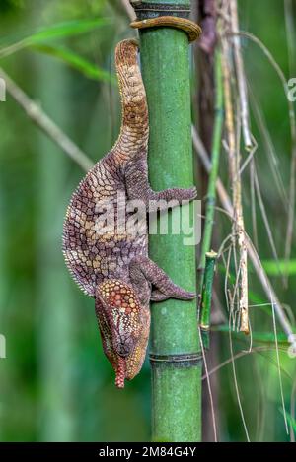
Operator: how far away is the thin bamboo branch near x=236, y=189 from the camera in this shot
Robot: About 52.4 cm.
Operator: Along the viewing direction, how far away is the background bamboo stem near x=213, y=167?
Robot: About 54.3 cm.
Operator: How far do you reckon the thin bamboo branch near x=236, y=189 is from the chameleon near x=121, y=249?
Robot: About 7.2 cm.
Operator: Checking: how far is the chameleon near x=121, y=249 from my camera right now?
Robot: About 49.1 cm.
